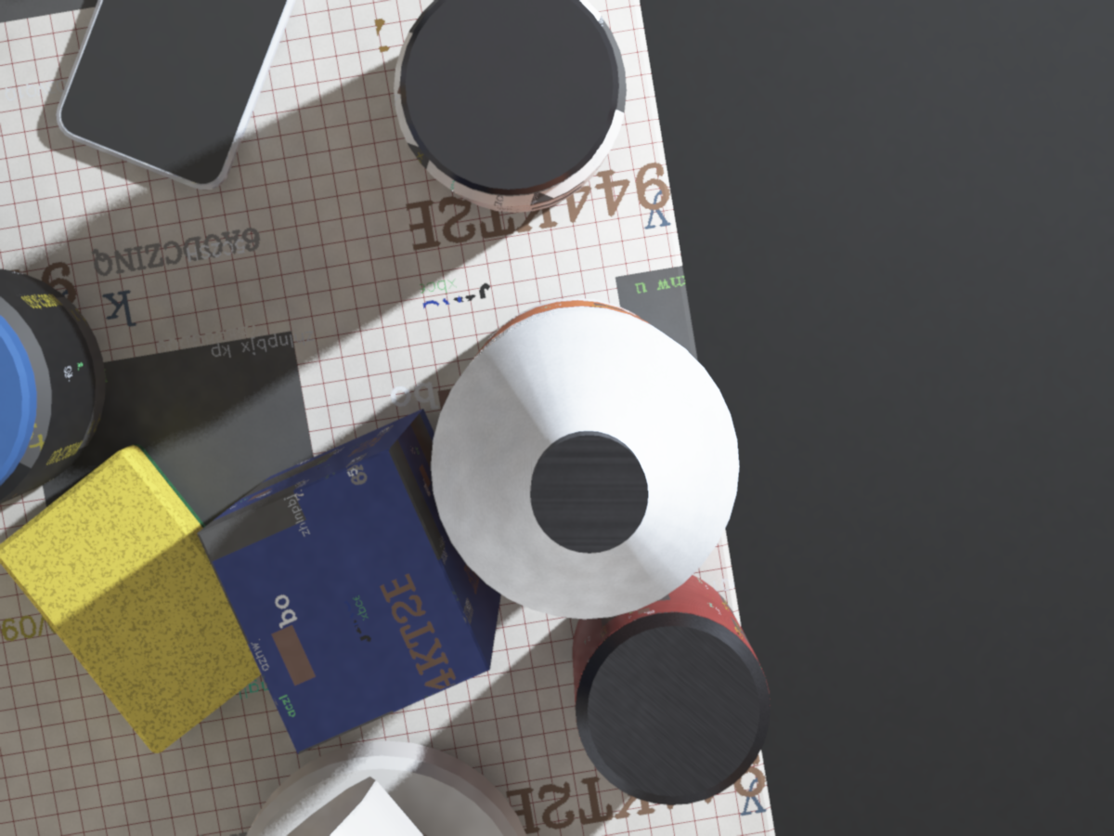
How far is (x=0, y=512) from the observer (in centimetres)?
89.5

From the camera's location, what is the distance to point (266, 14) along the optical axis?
87.4 cm

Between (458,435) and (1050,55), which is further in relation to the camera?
(1050,55)

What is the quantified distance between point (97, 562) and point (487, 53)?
10.02 inches

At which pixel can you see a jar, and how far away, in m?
[511, 97], 0.754 m

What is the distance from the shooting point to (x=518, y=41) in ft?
2.469

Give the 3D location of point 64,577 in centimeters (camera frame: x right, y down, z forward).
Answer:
(-18.4, 6.0, 86.6)

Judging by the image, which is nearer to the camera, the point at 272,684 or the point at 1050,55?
the point at 272,684

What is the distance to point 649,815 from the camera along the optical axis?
35.59 inches

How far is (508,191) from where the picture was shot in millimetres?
757

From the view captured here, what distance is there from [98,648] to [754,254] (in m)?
0.948

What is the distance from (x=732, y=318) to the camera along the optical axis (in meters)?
1.738

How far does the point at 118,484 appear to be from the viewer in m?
0.863

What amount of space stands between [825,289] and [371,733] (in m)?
0.907

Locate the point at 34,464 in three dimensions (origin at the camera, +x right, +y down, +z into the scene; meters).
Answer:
(-0.180, 0.016, 0.795)

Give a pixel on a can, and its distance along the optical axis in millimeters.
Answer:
(670, 697), 777 millimeters

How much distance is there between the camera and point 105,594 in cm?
86.6

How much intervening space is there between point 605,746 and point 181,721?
18.2 centimetres

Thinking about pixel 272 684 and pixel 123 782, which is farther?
pixel 123 782
